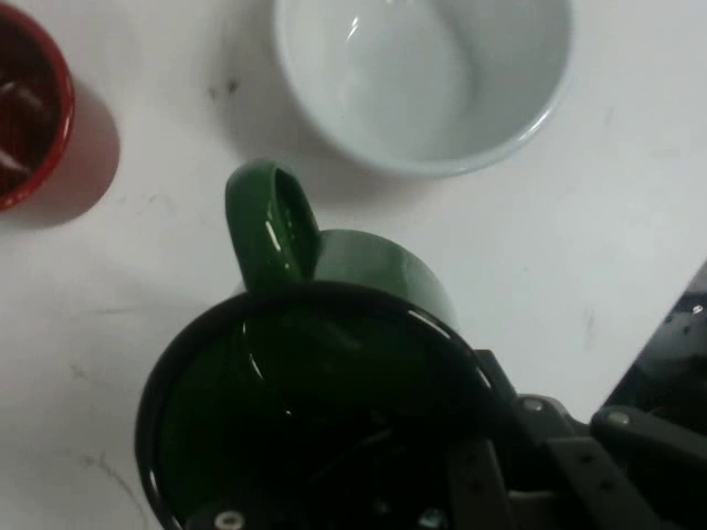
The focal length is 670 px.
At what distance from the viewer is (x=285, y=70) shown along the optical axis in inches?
12.58

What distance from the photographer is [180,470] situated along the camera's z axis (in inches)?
6.41

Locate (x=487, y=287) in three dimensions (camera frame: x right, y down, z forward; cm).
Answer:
(7.7, 1.3, 38.4)

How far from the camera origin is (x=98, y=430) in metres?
0.369

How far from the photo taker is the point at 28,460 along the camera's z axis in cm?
36.6

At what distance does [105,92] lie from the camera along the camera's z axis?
377 millimetres

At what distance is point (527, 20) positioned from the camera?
0.356 m

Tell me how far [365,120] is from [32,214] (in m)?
0.178

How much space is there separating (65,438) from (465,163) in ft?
0.850

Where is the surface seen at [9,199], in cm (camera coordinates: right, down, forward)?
(-14.6, -2.8, 28.6)

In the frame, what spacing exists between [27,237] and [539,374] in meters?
0.296

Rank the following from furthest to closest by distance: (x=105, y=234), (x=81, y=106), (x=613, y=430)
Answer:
1. (x=105, y=234)
2. (x=81, y=106)
3. (x=613, y=430)

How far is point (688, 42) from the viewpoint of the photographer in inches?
15.62

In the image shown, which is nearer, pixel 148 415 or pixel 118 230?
pixel 148 415

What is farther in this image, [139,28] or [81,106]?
[139,28]

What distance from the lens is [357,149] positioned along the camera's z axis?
0.319 metres

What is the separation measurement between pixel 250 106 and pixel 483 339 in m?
0.188

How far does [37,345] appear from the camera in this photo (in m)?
0.369

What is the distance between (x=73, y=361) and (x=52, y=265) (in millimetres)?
54

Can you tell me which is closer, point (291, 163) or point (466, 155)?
point (466, 155)

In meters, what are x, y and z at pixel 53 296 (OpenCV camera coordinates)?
(-0.165, 0.018, 0.371)

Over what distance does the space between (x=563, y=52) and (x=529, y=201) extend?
8.6 centimetres

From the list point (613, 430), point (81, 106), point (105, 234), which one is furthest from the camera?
point (105, 234)
